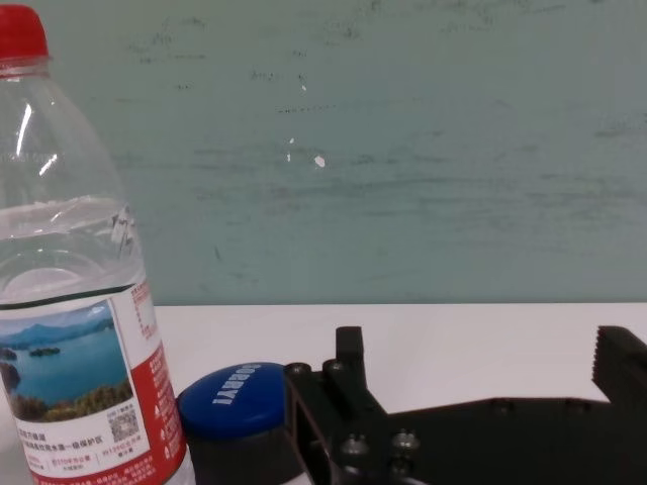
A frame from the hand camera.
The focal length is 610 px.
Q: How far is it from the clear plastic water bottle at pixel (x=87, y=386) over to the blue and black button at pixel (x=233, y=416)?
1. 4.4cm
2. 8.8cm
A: 2.
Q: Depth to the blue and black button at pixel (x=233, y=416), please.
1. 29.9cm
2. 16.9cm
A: 1.
